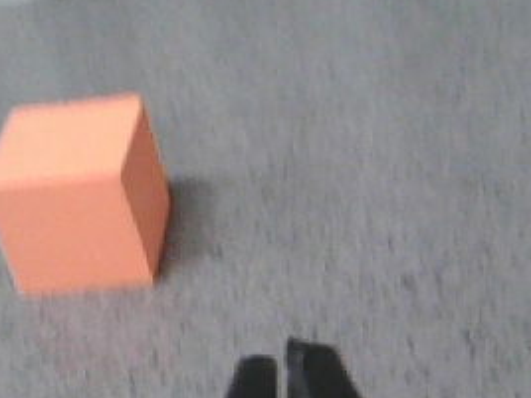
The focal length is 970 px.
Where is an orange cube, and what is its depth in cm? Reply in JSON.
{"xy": [72, 181], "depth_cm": 39.5}
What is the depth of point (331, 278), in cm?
41.3
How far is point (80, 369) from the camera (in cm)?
38.9
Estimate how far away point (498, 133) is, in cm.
48.5
